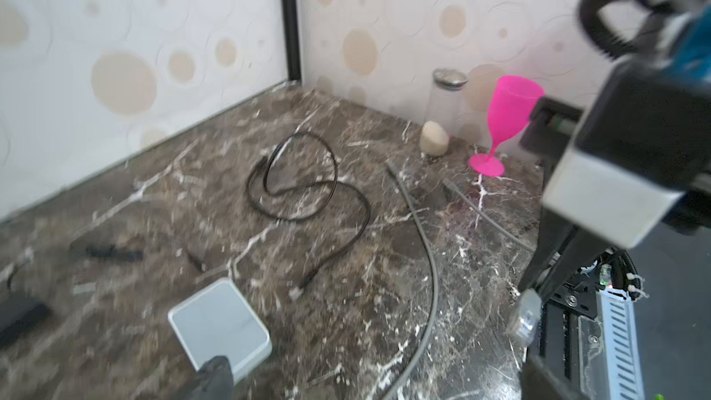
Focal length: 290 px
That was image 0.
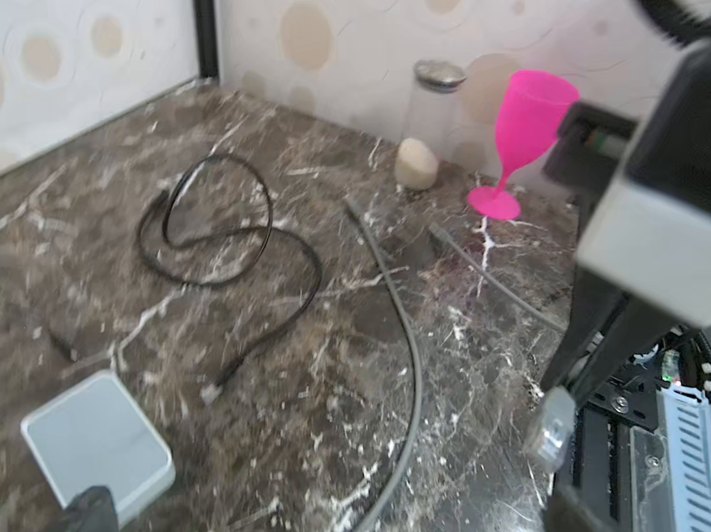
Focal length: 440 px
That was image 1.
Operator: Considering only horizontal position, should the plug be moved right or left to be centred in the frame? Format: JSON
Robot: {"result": "left"}
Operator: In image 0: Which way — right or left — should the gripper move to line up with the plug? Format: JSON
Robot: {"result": "right"}
